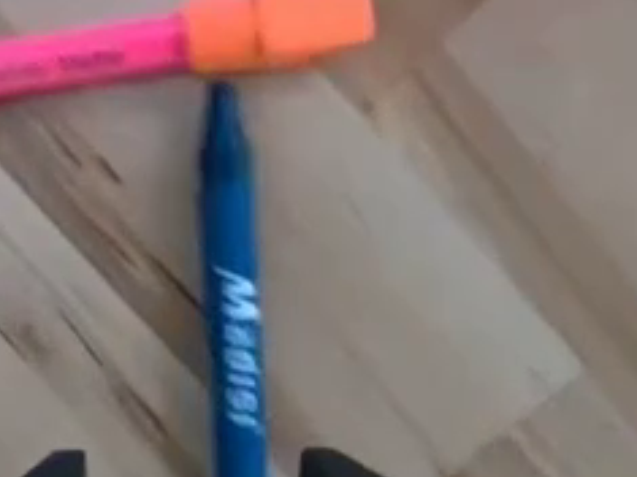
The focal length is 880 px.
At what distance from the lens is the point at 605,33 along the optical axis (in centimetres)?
13.6

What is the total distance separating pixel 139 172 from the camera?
132mm

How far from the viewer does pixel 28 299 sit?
0.433 ft

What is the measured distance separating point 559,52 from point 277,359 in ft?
0.192

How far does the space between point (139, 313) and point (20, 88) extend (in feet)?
0.127

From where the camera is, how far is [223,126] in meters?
0.130

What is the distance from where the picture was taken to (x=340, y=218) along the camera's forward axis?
135 millimetres

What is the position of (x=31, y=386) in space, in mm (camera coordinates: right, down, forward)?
(-45, 23, 133)

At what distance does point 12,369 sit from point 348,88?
6.7 cm

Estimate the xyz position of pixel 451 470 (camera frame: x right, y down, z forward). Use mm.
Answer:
(20, 35, 138)

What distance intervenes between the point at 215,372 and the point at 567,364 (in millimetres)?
52

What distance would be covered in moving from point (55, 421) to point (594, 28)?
9.7 centimetres

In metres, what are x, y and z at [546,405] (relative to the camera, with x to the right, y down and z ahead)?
(0.033, 0.025, 0.139)

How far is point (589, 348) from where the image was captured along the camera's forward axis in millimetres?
139

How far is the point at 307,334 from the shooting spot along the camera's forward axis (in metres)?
0.136

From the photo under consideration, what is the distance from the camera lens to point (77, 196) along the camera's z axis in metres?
0.132

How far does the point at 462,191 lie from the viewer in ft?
0.446
